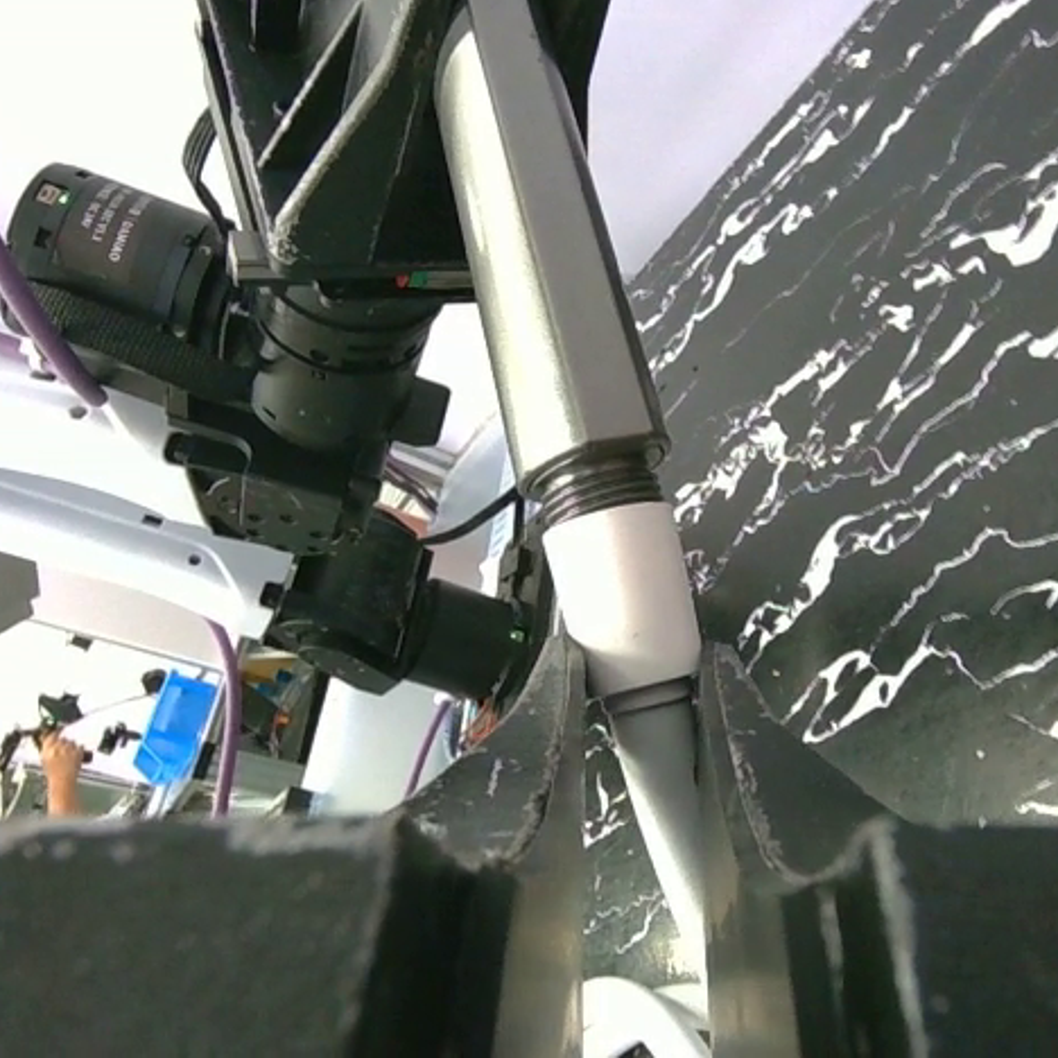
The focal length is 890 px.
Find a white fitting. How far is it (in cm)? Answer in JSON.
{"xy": [616, 559], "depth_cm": 13.0}
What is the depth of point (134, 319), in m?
0.28
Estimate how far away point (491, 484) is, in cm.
73.2
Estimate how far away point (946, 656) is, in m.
0.27
